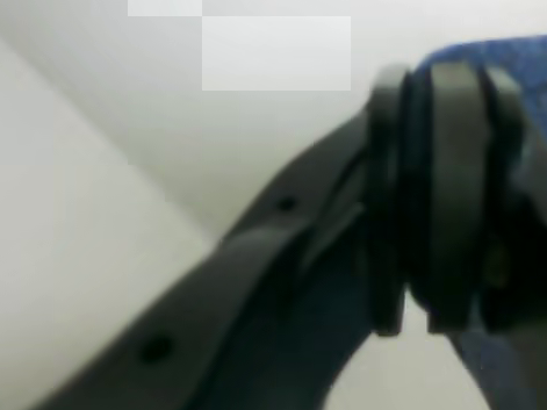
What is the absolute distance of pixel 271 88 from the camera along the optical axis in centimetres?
59.7

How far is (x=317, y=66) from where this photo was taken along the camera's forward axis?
1.875 feet

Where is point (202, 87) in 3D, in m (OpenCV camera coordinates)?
(-0.061, -0.110, 0.612)

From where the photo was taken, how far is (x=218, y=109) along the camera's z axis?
626 mm

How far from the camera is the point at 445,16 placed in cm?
51.1

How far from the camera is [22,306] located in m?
0.560

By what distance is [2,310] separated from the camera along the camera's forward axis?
0.548 m

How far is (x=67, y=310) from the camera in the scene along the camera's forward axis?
585 mm

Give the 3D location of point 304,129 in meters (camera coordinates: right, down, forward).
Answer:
(0.032, -0.073, 0.622)

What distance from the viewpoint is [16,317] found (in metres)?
0.554

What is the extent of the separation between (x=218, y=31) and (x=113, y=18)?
0.291 ft

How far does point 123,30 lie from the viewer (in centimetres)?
58.5

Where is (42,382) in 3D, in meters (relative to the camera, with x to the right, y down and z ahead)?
(-0.167, 0.132, 0.553)

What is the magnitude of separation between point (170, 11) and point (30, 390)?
0.315 meters
